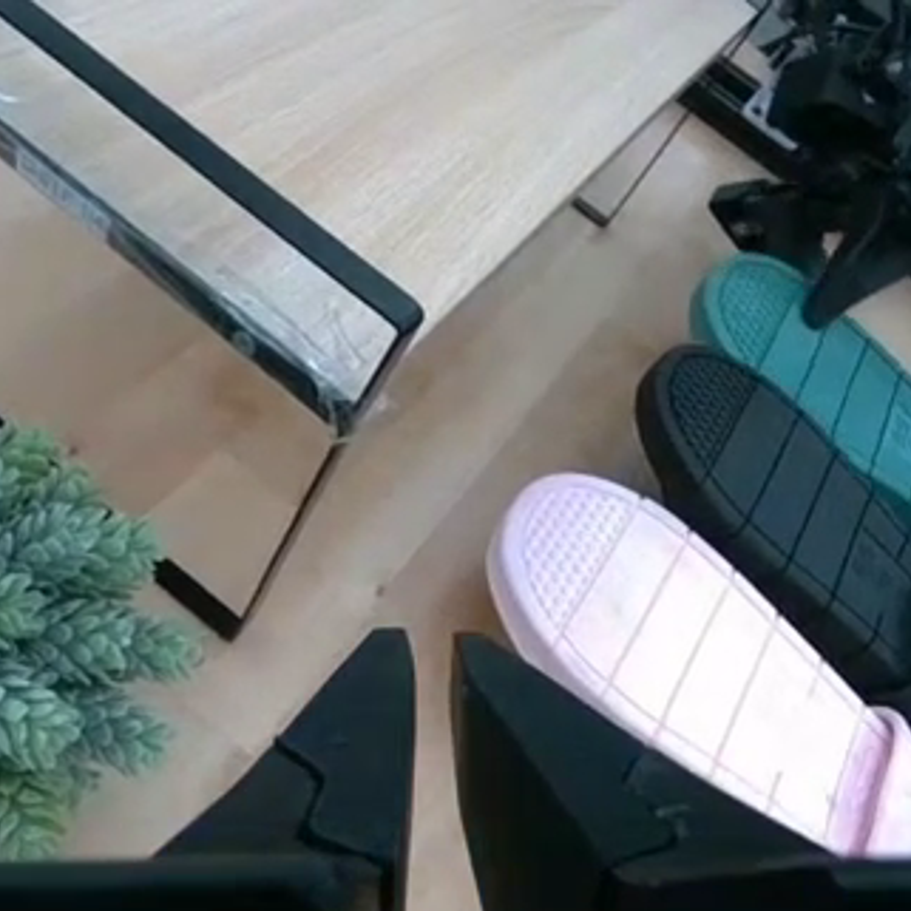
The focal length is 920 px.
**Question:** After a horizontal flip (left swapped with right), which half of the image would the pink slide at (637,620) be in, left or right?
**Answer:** left

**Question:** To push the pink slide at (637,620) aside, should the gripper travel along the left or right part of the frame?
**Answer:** right

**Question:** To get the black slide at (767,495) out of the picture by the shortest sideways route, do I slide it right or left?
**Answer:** right

